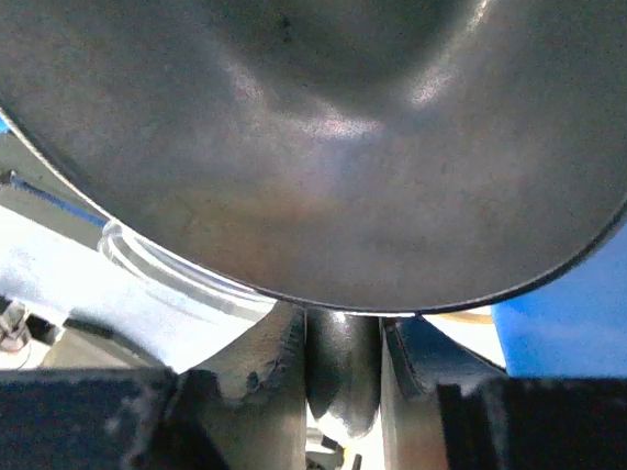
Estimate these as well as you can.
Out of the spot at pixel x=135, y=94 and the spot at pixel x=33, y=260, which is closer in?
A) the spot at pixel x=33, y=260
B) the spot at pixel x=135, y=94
B
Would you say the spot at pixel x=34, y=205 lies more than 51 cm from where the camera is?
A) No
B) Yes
A
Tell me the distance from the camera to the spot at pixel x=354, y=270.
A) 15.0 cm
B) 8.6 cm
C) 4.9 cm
B
